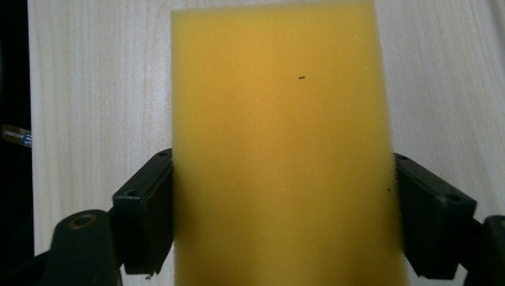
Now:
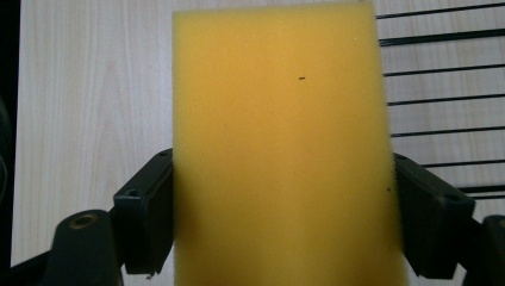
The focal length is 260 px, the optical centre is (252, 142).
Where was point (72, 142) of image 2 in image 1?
[111, 40]
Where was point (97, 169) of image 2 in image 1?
[151, 76]
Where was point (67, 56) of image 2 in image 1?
out of view
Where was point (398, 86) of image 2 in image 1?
out of view
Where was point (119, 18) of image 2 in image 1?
out of view
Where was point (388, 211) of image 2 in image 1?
moved
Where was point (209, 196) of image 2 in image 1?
moved
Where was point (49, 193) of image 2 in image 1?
[82, 115]
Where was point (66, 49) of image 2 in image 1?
out of view
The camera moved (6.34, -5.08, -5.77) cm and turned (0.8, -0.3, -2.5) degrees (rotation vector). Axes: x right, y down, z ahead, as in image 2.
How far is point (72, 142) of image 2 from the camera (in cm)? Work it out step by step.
Match in image 1: (111, 40)
Lens distortion: small
With the camera's turn undone = (111, 40) rotated by (-0.8, 0.3, 2.5) degrees = (118, 38)
Shift in y = 38 − 142 = -104 px
Pixels from centre = 38 − 142 = -104 px
Depth = (focal length × move down − pixels from centre × move ahead) / shift = (260 × (-5.08) − (-104) × (-5.77)) / (-104) = (-1320.8 − 600.08) / (-104) = -1920.88 / (-104) = 18.5 cm
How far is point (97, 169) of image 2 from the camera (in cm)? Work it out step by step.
Match in image 1: (151, 76)
Lens distortion: small
With the camera's turn undone = (151, 76) rotated by (-0.8, 0.3, 2.5) degrees = (156, 76)
Shift in y = 76 − 169 = -93 px
Pixels from centre = 76 − 142 = -66 px
Depth = (focal length × move down − pixels from centre × move ahead) / shift = (260 × (-5.08) − (-66) × (-5.77)) / (-93) = (-1320.8 − 380.82) / (-93) = -1701.62 / (-93) = 18.3 cm
